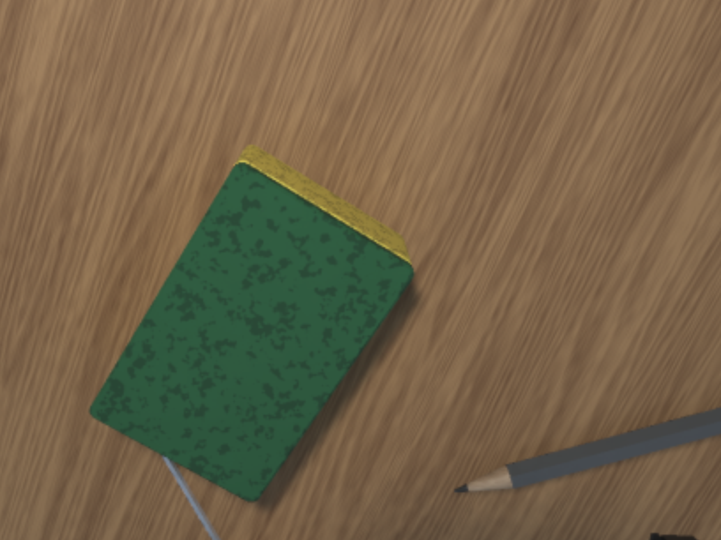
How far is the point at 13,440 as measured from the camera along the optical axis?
1.080 feet

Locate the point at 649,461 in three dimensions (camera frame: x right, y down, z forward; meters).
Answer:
(0.115, 0.077, 0.341)

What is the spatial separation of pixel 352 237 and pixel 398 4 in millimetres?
83

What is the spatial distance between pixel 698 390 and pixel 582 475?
5.6cm

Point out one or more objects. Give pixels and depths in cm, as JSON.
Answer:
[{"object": "pencil", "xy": [644, 440], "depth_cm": 32.7}, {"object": "sponge", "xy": [255, 325], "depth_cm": 27.4}]

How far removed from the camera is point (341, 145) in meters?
0.298

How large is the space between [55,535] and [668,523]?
255mm

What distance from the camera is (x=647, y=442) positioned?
0.326 metres

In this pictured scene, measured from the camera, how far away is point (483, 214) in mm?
307

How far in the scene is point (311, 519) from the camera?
0.345 meters

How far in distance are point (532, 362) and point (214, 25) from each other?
0.563 feet

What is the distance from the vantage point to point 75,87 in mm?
288

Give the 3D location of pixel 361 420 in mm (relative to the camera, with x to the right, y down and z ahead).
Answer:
(0, 60, 331)

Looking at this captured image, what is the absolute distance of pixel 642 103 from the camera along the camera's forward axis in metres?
0.297

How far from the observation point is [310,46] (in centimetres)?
28.7
